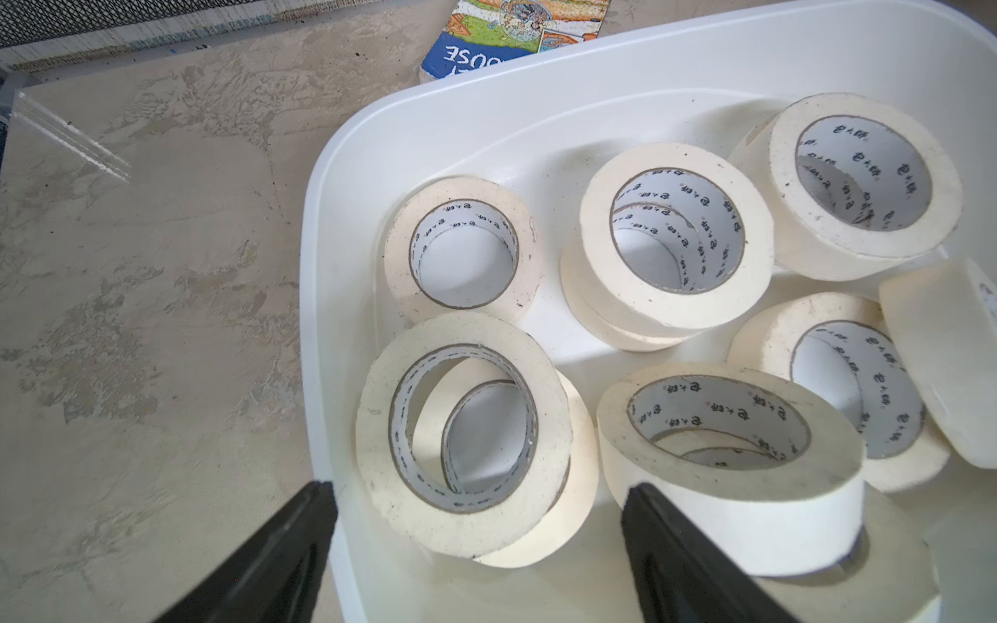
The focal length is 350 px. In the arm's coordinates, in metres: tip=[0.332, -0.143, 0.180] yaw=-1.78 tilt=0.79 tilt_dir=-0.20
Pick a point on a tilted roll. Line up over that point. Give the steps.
Tilted roll: at (463, 432)
Where the gripper would land: (491, 457)
Error right in the image ≈ -0.019 m
Error up in the image ≈ 0.015 m
Image right, in the arm's axes = (cos(yaw), sin(yaw)) = (cos(-1.78), sin(-1.78)) = (-0.208, -0.978)
Image up, in the arm's axes = (-sin(yaw), cos(yaw)) = (0.978, -0.208)
Move = error right × image right + error up × image up = -0.019 × (-0.208, -0.978) + 0.015 × (0.978, -0.208) = (0.019, 0.015) m
Goal = tip + move = (0.332, -0.143) + (0.019, 0.015) = (0.351, -0.128) m
Length of the move = √(0.019² + 0.015²) = 0.024 m
Lined up before moving (within 0.02 m)? 0.024 ≥ 0.02, so no
